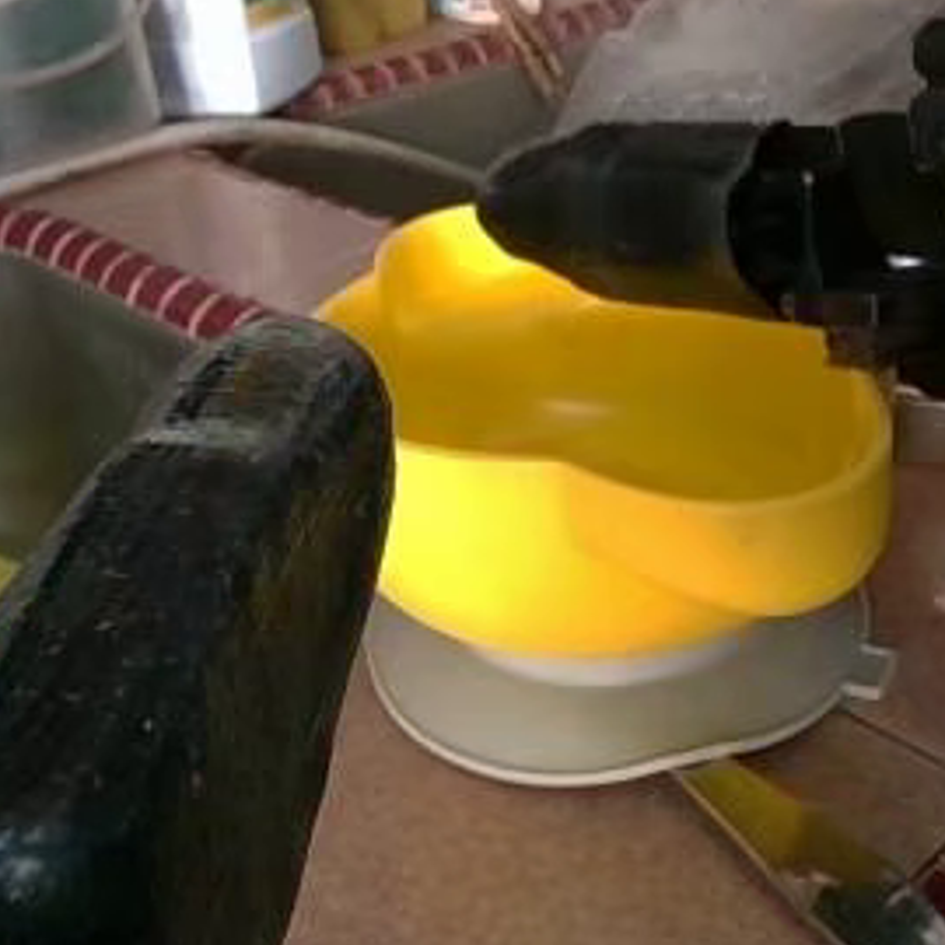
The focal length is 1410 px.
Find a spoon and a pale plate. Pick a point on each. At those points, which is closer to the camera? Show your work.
Spoon: at (820, 866), depth ≈ 21.0 cm
Pale plate: at (610, 701), depth ≈ 23.7 cm
Depths: 21.0 < 23.7
Closer to the camera: spoon
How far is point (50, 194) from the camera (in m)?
0.541
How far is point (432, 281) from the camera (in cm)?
29.1
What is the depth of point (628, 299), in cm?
24.3
